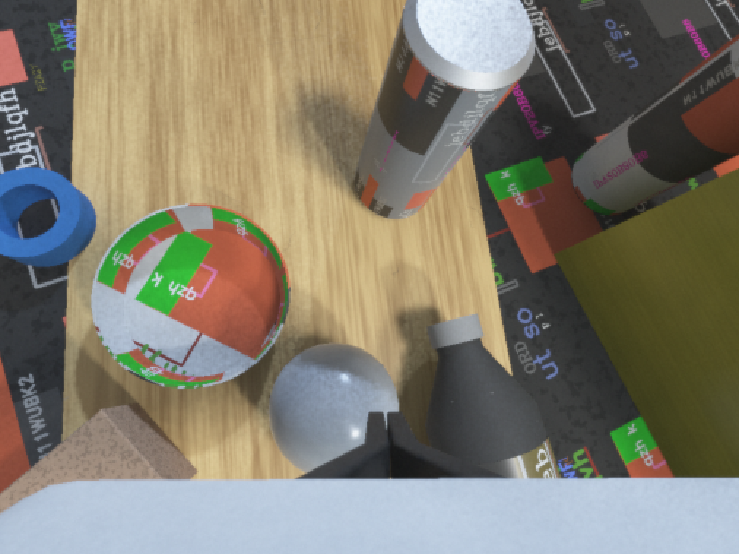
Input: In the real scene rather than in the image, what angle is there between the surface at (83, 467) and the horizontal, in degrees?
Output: ~0 deg
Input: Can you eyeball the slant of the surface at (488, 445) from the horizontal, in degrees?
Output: ~23 deg
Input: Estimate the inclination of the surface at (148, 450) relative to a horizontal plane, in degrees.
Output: ~89 deg
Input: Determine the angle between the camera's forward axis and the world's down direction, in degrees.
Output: ~17 deg
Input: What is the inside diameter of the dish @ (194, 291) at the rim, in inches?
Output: ~4in
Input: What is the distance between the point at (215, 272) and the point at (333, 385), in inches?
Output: ~4in
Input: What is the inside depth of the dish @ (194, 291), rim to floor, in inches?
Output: ~1in
